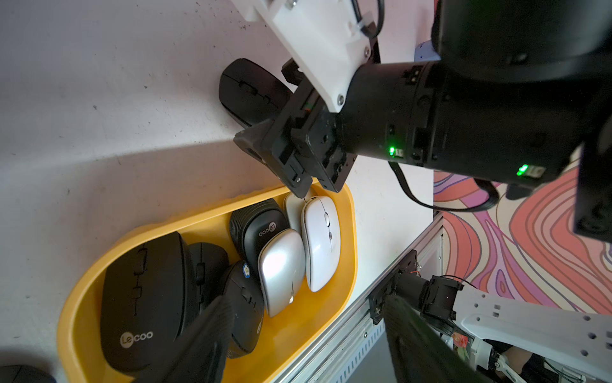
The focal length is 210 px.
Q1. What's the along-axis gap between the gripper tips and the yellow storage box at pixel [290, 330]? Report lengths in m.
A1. 0.084 metres

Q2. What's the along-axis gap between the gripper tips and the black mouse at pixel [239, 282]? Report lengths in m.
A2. 0.073 metres

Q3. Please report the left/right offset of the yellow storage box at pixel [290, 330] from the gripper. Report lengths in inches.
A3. 0.7 inches left

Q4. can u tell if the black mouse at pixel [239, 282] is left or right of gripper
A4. left

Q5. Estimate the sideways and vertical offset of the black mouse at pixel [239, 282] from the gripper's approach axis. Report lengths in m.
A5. 0.060 metres left; 0.068 metres down

